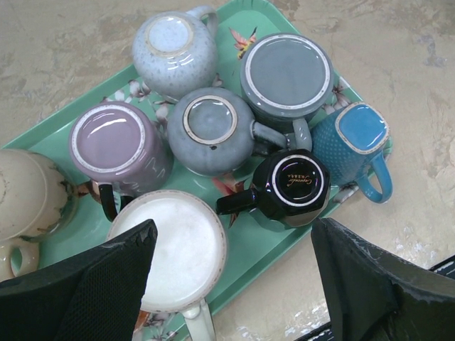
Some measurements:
### If you had to point to where the blue mug at (x=349, y=135) isn't, would you point left or right of centre?
Left.

### Compared with panning right, does panning the camera left carry more or less chance of the blue mug at (x=349, y=135) blocking the middle of the view?
Less.

